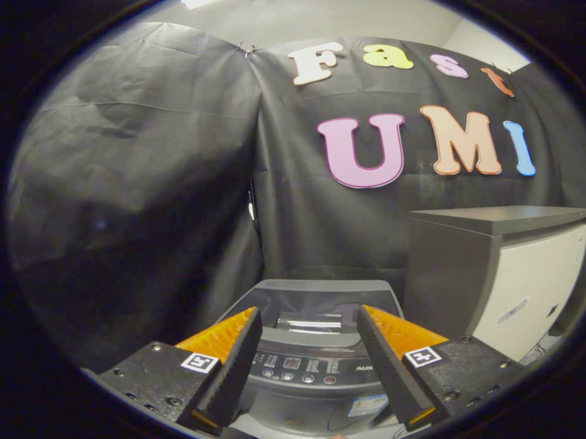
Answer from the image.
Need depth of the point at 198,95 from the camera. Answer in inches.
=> Roughly 12.0 in.
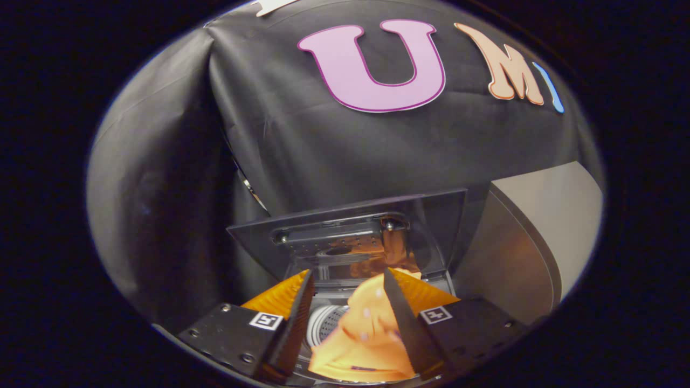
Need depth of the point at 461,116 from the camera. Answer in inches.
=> Roughly 11.9 in.
